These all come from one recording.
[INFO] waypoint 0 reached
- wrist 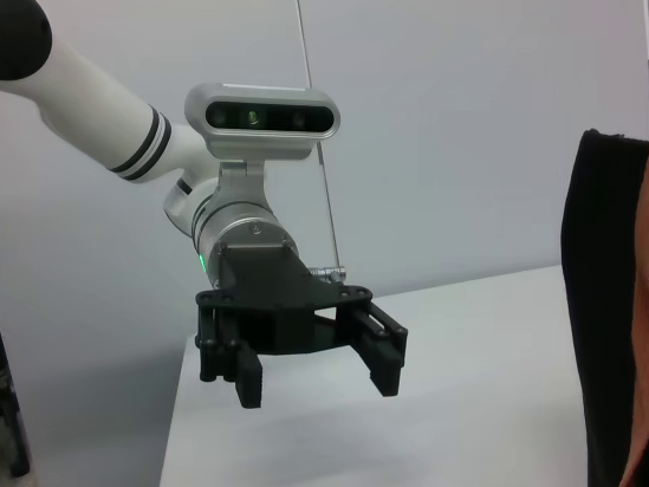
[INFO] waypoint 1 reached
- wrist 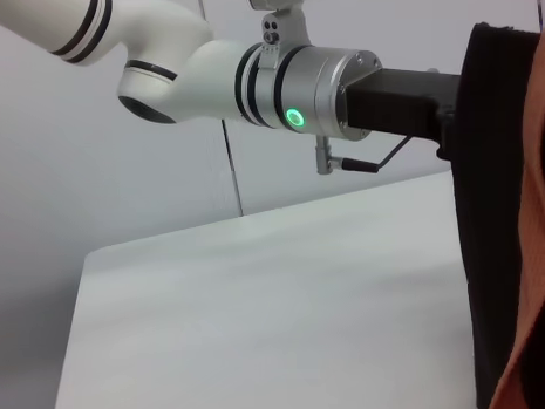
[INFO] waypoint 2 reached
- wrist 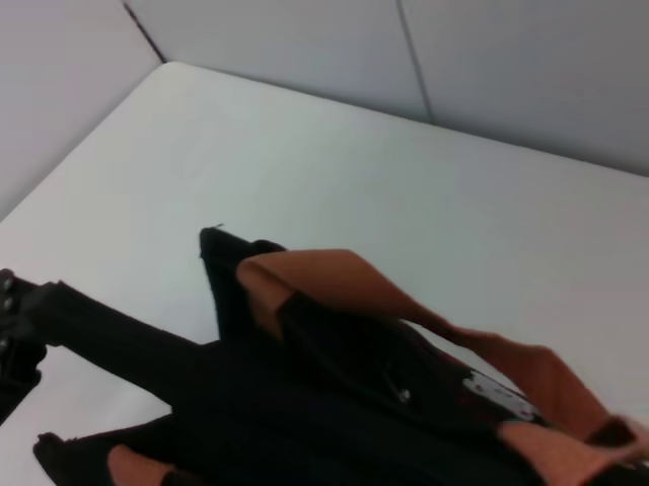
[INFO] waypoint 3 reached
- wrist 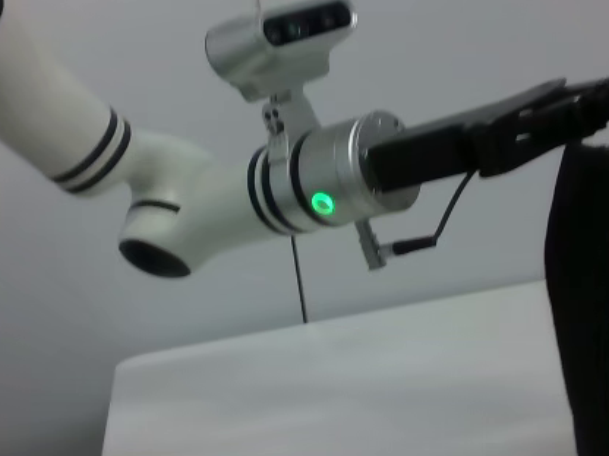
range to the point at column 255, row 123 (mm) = 859
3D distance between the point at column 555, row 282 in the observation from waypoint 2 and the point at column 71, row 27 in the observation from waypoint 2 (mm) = 613
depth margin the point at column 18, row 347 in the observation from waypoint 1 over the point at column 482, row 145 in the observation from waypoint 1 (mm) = 535
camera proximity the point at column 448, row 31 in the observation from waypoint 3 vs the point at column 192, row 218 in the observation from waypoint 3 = point at column 192, row 218 in the observation from waypoint 3
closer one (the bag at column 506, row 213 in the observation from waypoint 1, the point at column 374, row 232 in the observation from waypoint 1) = bag at column 506, row 213 in the observation from waypoint 1
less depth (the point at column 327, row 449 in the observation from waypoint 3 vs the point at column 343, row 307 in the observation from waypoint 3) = point at column 327, row 449 in the observation from waypoint 3
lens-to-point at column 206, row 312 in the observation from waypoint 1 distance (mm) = 576
